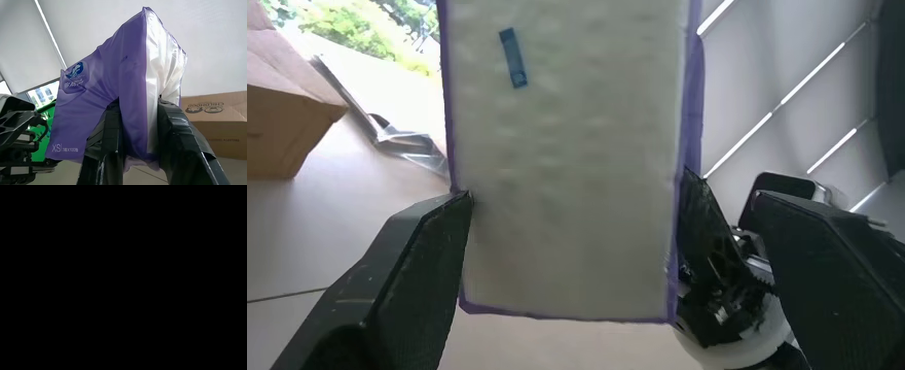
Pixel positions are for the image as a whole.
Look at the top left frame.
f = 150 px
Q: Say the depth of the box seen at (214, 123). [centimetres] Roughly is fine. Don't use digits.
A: Twenty-nine centimetres.
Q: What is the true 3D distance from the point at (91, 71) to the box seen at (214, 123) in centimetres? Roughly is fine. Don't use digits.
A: Twenty-seven centimetres.
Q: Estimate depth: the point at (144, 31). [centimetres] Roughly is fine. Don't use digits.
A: Eight centimetres.
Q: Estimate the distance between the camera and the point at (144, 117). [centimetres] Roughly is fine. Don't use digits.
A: Seven centimetres.
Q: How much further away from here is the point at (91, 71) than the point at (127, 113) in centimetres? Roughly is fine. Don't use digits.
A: Seven centimetres.
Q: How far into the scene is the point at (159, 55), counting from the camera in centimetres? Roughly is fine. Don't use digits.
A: Eight centimetres.
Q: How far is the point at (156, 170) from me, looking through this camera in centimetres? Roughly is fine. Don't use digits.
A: Seven centimetres.
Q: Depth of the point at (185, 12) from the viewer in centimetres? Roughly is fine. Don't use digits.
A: Sixty centimetres.
